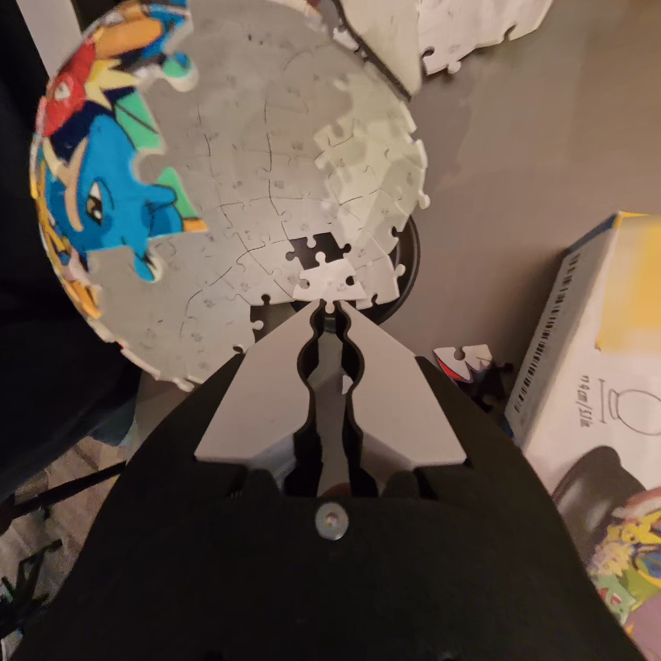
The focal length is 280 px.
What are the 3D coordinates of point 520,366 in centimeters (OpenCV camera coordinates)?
(9.3, 1.8, 13.6)

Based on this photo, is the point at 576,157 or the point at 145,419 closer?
the point at 576,157

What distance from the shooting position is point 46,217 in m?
0.07

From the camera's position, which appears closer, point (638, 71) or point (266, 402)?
point (266, 402)

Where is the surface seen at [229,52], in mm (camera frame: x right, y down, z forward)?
(-26, -72, 72)

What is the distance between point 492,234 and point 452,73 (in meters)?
0.09

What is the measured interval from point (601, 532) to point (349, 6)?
168 millimetres

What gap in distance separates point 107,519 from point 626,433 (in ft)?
0.45

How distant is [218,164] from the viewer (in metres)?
0.10

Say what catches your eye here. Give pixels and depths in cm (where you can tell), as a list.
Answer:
- box (590, 357)
- shell (322, 248): 16.1 cm
- black ring stand (407, 264)

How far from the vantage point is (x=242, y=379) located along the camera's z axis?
85mm

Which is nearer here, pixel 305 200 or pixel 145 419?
pixel 305 200

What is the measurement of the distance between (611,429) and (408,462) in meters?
0.07

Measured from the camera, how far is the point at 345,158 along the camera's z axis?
12.5cm

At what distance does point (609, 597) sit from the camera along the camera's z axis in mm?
88

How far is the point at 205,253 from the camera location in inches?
4.18

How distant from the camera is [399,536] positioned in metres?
0.05

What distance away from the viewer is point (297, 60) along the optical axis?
85 mm
